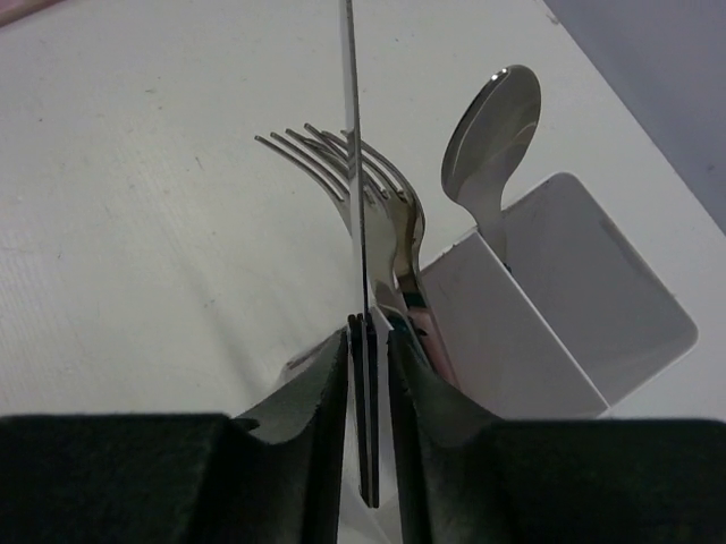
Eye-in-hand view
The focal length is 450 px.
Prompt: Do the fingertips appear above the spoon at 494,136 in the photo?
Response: no

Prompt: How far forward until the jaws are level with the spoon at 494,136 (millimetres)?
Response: ~55 millimetres

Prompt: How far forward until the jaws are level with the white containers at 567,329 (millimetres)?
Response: ~41 millimetres

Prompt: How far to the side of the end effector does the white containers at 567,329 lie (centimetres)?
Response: 9.9 centimetres to the right

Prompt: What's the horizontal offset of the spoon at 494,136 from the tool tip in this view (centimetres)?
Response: 4.3 centimetres to the right

